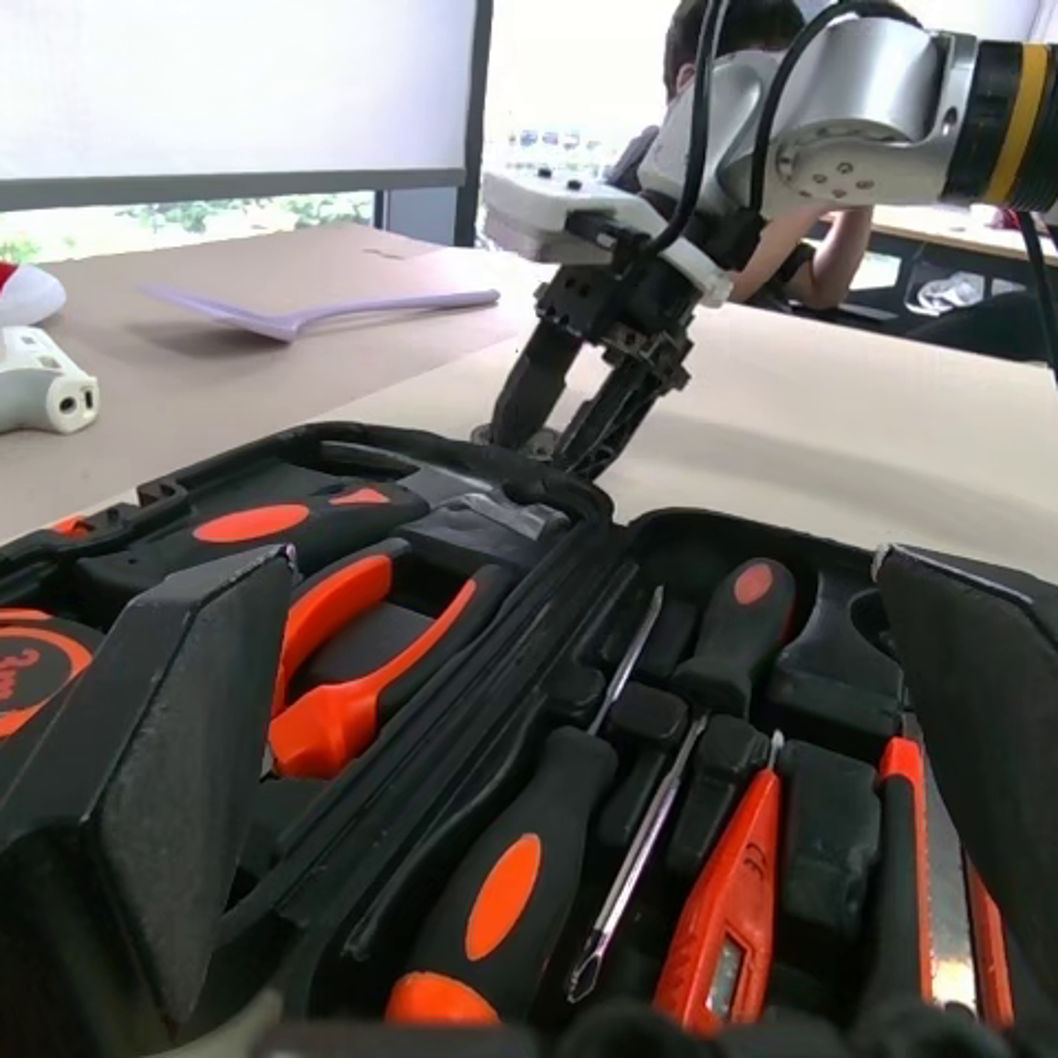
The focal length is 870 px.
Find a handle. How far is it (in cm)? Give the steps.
Location: (490, 931)
Edges: (461, 864), (567, 913)
Span in the image = √((567 - 461)² + (913 - 864)²) = 117 px
True span ≈ 2.2 cm
Depth = focal length · true span / span in the image = 870 · 2.2 / 117 = 16.4 cm
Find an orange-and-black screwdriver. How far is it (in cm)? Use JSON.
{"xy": [717, 970], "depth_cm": 15.9}
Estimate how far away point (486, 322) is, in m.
0.656
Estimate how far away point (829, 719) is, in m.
0.236
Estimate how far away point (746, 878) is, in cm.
17.7
